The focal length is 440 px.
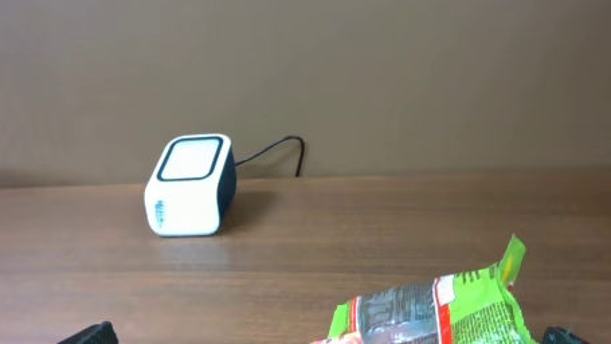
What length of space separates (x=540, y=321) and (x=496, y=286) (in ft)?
0.367

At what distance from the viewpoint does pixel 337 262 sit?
0.440 m

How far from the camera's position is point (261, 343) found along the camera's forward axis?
0.351 meters

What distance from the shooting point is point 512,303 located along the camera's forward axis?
24.7 centimetres

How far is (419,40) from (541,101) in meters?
0.179

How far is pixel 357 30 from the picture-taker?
558 millimetres

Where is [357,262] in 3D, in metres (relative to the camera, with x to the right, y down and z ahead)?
(0.053, 0.092, 0.436)

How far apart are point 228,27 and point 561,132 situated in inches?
18.25

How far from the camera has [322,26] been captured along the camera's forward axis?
1.848 feet

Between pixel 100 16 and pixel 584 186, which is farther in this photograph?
pixel 100 16

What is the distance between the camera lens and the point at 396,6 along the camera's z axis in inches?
21.20

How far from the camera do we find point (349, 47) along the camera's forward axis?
0.569m

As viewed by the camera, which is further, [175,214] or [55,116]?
[55,116]

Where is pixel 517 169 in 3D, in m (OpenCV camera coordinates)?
(0.295, -0.003, 0.589)

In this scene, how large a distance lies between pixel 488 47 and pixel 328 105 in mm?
218

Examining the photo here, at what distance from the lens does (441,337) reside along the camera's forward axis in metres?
0.260

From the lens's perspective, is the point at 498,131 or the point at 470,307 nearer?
the point at 470,307
